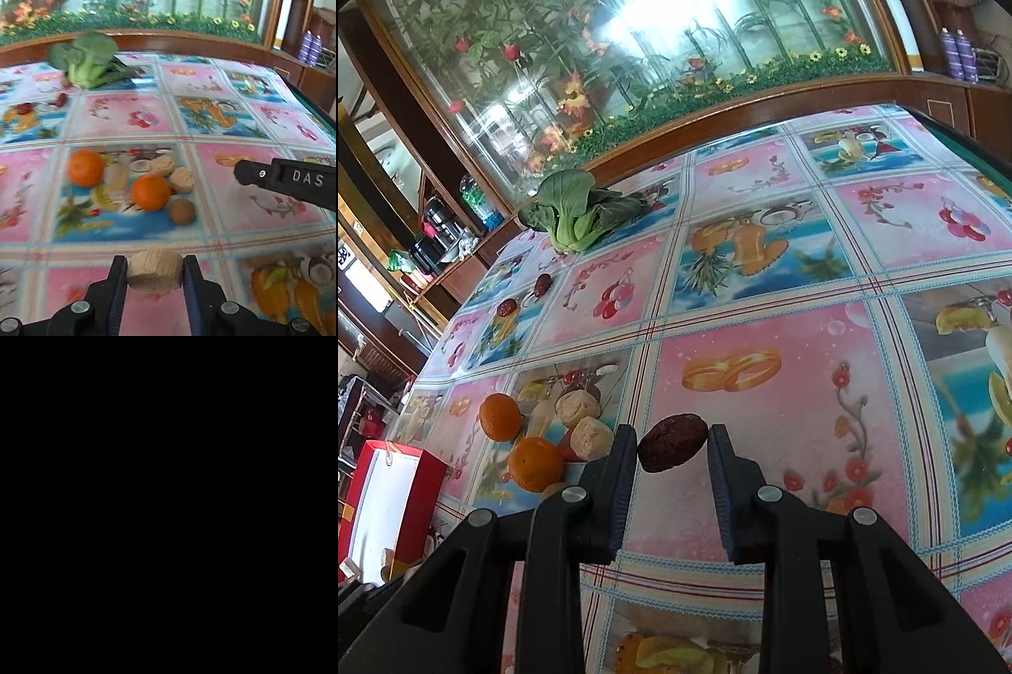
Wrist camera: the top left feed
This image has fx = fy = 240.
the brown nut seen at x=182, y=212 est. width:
0.9 in
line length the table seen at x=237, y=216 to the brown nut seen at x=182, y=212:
2.3 in
